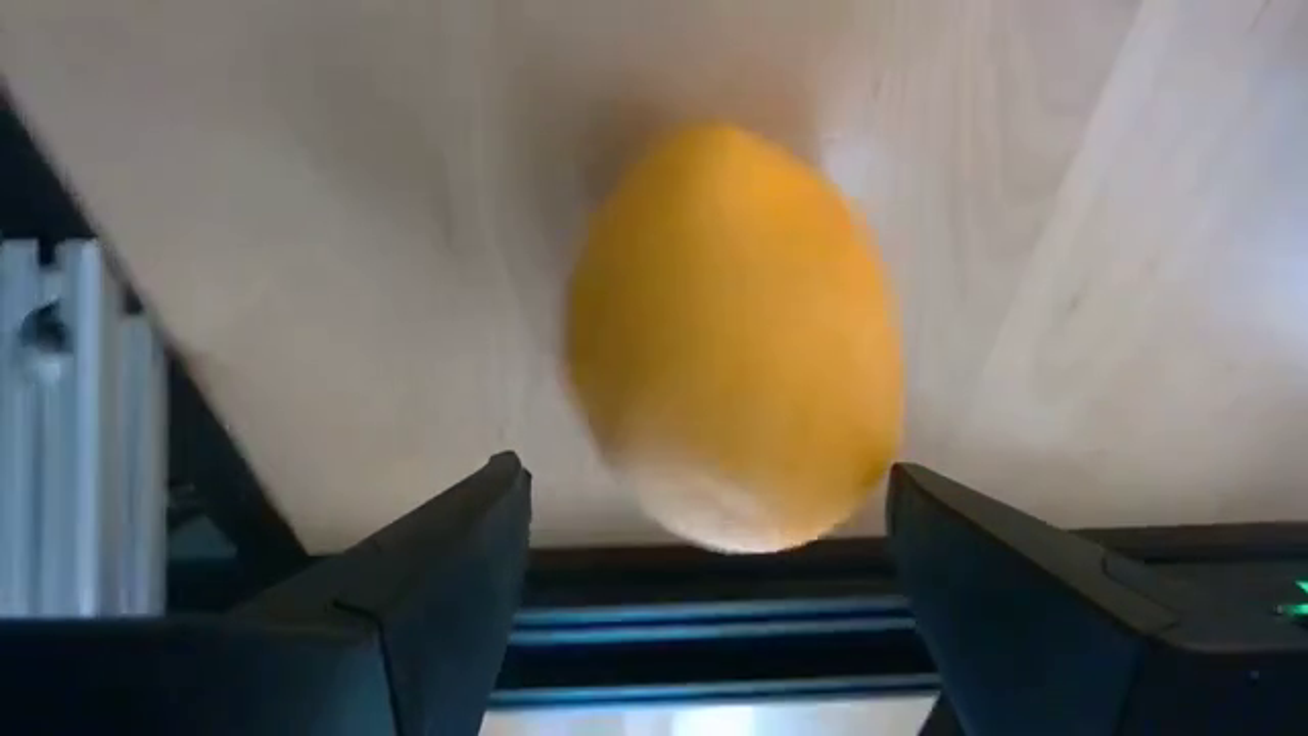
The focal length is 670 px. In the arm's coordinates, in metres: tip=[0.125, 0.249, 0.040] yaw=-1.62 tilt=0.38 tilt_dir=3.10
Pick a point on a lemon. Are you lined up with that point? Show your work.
Lemon: at (736, 338)
Where the gripper would land: (723, 483)
Error right in the picture ≈ 0.000 m
Error up in the picture ≈ 0.028 m
Picture right, in the arm's axes = (cos(yaw), sin(yaw)) = (cos(-1.62), sin(-1.62)) = (-0.049, -0.999)
Picture up, in the arm's axes = (-sin(yaw), cos(yaw)) = (0.999, -0.049)
Move = error right × picture right + error up × picture up = 0.000 × (-0.049, -0.999) + 0.028 × (0.999, -0.049) = (0.028, -0.001) m
Target = tip + move = (0.125, 0.249) + (0.028, -0.001) = (0.153, 0.248) m
Length of the move = √(0.028² + (-0.001)²) = 0.028 m
Lined up (within 0.02 m)? 0.028 ≥ 0.02, so no
